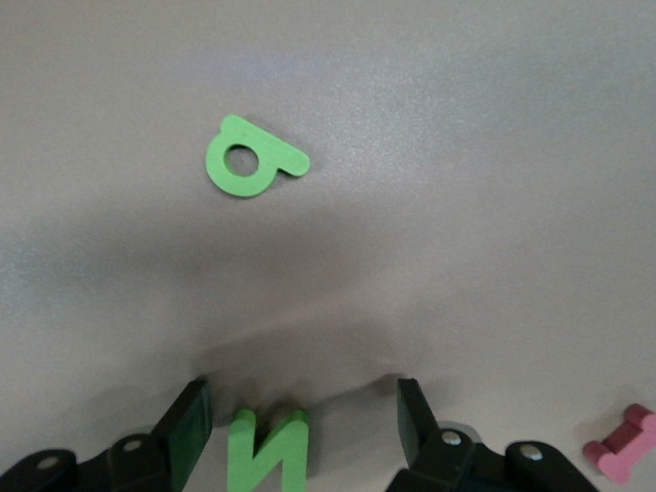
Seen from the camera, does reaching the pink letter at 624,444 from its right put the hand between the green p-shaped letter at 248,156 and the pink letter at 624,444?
no

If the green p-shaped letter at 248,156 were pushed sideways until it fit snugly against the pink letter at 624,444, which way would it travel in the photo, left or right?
right

